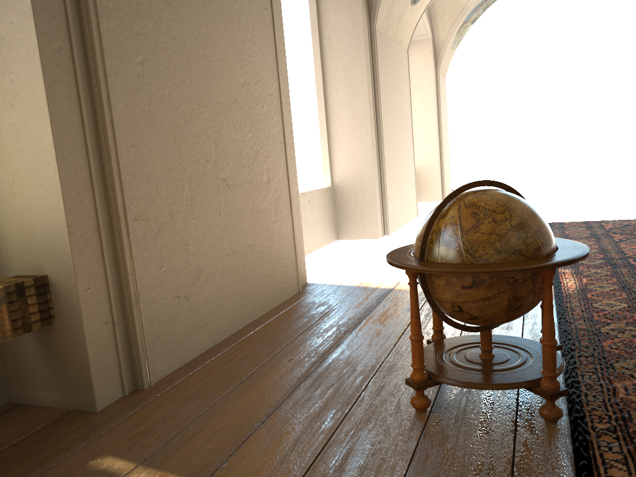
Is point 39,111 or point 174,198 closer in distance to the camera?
point 39,111

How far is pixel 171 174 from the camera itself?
4748 mm

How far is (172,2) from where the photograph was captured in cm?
483

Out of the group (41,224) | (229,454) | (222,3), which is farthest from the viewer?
(222,3)

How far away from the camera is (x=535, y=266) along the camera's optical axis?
304 centimetres

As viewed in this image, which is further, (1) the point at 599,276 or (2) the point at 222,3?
(1) the point at 599,276

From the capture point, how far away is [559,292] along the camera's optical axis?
5981 mm

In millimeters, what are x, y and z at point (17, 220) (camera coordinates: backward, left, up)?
(-3965, 2167, 211)

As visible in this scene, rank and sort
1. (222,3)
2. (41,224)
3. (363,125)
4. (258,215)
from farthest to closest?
(363,125) > (258,215) > (222,3) > (41,224)

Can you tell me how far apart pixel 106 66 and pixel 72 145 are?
658 mm

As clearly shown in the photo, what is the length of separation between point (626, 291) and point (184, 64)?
5.00 meters

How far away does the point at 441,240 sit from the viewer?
11.1 feet

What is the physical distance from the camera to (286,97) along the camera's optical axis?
7187mm

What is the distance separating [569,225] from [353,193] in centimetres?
420

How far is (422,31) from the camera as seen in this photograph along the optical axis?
688 inches

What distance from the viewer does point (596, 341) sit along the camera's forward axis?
4.46 metres

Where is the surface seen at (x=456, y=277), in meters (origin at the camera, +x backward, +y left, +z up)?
(-3.32, -0.83, -0.17)

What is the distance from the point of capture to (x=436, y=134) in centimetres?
1808

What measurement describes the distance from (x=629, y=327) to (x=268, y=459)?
11.1 feet

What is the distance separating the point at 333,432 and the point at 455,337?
133 centimetres

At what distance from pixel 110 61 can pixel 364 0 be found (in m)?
7.81

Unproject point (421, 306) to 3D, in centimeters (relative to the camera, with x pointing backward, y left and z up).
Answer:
(-602, -113, -62)

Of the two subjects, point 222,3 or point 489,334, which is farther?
point 222,3
